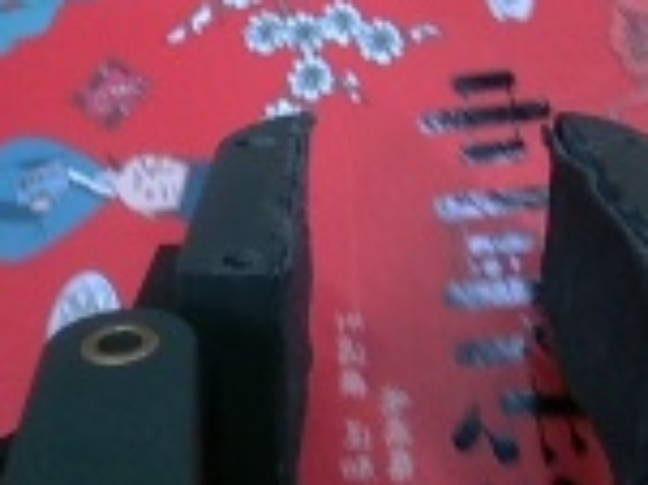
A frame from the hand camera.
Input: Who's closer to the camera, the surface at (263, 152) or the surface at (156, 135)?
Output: The surface at (263, 152).
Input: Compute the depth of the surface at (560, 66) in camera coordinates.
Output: 13.0cm.
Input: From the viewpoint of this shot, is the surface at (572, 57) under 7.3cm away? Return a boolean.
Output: False
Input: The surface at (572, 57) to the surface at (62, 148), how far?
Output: 7.5cm.
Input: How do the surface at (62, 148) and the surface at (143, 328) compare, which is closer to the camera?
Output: The surface at (143, 328).
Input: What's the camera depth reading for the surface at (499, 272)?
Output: 12.0cm.
